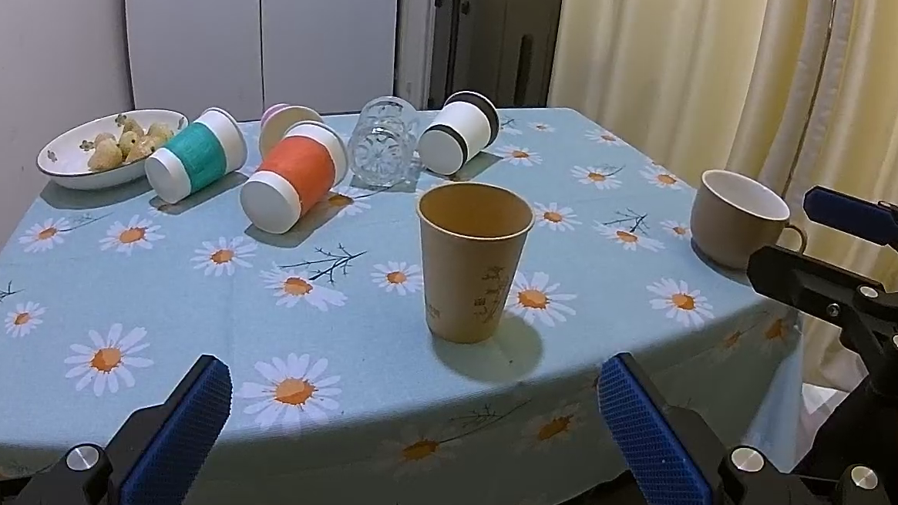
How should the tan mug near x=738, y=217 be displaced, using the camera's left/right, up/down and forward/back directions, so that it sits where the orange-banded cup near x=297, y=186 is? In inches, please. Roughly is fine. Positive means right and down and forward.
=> (-15, -1, +1)
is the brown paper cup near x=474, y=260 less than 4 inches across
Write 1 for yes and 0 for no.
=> 1
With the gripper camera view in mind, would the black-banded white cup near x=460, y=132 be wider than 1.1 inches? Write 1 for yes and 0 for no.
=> 1
